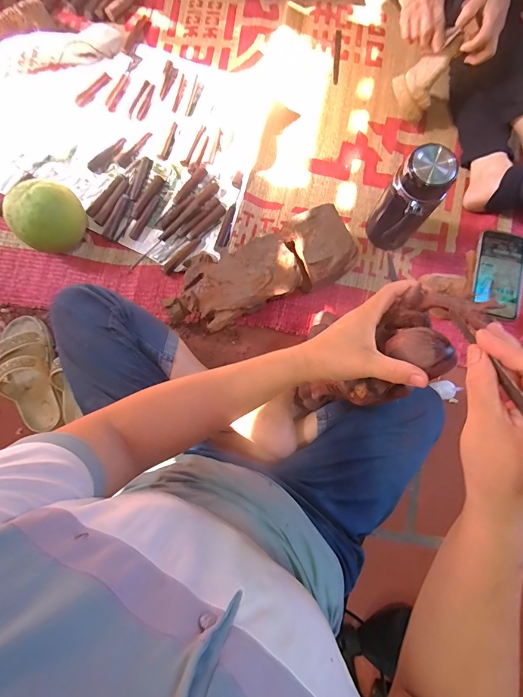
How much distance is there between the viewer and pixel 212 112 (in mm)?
784

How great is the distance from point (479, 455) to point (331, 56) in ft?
3.23

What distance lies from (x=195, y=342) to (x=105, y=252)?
281mm

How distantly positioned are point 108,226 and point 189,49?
0.49 metres

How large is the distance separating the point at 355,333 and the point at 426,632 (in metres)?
0.26

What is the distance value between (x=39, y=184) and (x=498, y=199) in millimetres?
921

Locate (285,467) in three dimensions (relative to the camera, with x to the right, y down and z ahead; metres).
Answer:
(0.038, 0.186, 0.537)

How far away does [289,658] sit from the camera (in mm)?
218

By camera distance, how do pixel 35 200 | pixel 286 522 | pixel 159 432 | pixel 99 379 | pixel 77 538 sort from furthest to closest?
pixel 35 200, pixel 99 379, pixel 286 522, pixel 159 432, pixel 77 538

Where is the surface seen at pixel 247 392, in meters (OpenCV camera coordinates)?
(-0.014, 0.045, 0.346)

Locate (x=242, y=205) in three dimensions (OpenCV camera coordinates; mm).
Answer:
(-41, -311, 750)

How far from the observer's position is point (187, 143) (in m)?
0.77

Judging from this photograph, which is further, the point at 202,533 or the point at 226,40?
the point at 226,40

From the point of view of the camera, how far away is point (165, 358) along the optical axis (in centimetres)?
53.6

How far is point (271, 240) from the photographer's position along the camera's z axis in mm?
663

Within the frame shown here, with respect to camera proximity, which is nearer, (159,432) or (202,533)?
(202,533)

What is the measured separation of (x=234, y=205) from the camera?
2.495 feet

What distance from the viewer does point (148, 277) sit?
2.438 ft

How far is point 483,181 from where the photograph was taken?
735 mm

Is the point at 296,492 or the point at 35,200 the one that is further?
the point at 35,200

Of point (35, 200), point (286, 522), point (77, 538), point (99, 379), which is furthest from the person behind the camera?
point (35, 200)

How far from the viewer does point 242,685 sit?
7.42 inches
